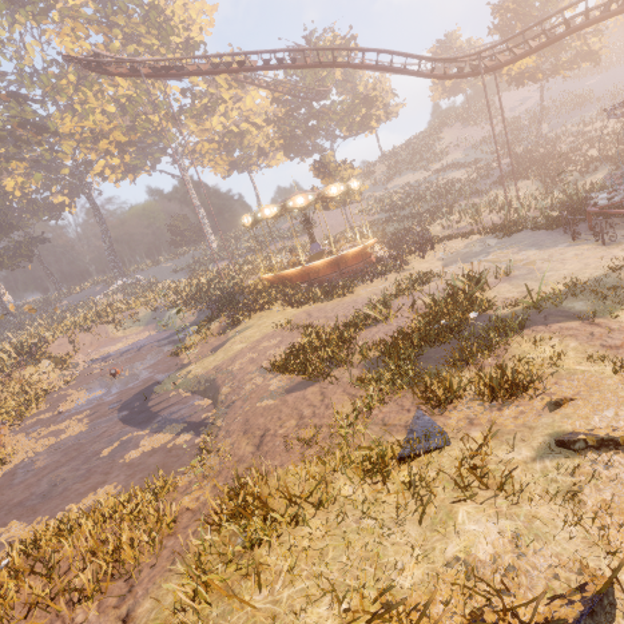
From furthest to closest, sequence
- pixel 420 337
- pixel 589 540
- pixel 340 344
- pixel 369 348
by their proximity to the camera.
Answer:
pixel 340 344 > pixel 369 348 > pixel 420 337 > pixel 589 540

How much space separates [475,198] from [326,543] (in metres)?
37.0

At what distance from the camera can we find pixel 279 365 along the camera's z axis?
11.6 m

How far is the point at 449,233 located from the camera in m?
27.4

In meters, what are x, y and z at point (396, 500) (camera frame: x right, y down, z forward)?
(1.07, 2.38, 5.19)

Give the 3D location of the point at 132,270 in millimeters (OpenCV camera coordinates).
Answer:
(-27579, -6222, 69163)

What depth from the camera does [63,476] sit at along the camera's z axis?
11230 millimetres

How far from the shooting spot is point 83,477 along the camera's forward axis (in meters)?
10.7

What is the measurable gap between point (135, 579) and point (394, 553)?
138 inches

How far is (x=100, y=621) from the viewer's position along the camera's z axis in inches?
205

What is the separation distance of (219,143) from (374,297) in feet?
167

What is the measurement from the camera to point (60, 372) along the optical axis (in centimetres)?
2710

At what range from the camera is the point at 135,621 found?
192 inches

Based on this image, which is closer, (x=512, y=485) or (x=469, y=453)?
(x=512, y=485)

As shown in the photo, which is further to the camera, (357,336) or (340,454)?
(357,336)

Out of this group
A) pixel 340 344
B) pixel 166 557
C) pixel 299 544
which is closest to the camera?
pixel 299 544

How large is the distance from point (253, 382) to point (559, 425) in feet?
26.4

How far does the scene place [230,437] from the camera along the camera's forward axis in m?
9.18

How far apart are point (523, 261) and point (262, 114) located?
53.7 meters

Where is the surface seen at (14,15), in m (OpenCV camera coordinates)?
(-31.09, -31.01, 49.28)

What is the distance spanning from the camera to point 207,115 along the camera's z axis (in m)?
56.7

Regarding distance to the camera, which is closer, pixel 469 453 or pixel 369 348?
pixel 469 453

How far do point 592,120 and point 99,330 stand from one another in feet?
167
